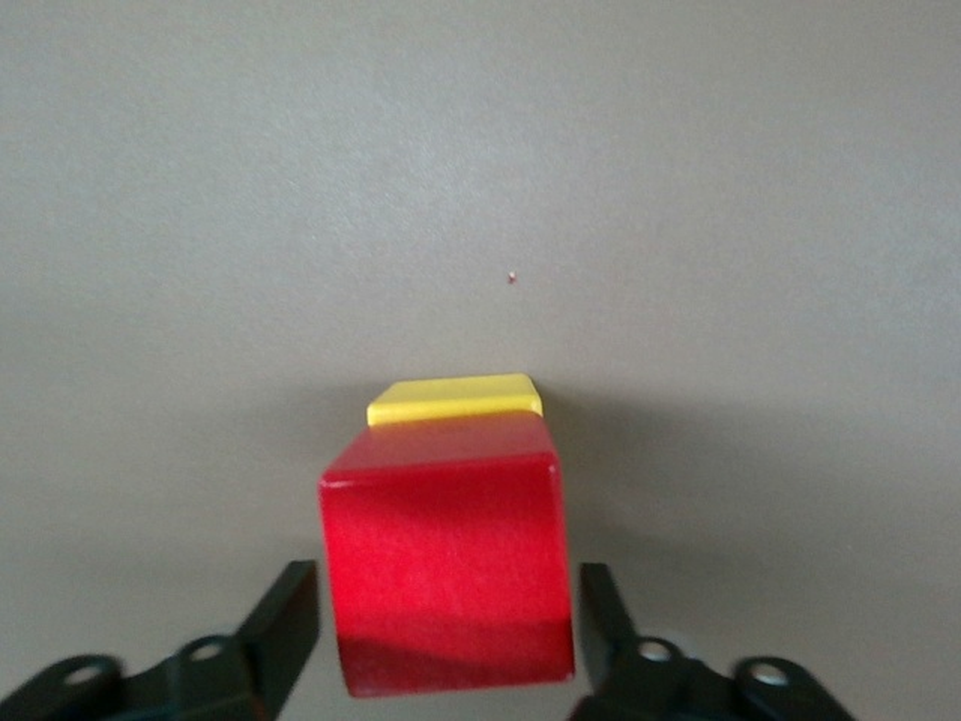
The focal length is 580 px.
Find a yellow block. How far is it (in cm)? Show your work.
Pixel: (406, 401)
Opposite edges: (369, 405), (537, 393)
Apparent size = √((537 − 369)² + (405 − 393)²) = 168 px
Actual size ≈ 4.9 cm
Distance = focal length × actual size / apparent size = 580 × 4.9 / 168 = 16.9 cm
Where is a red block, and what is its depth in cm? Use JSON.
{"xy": [442, 511], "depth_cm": 12.2}
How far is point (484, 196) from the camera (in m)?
0.205
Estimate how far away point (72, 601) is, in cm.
22.2
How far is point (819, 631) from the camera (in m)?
0.222
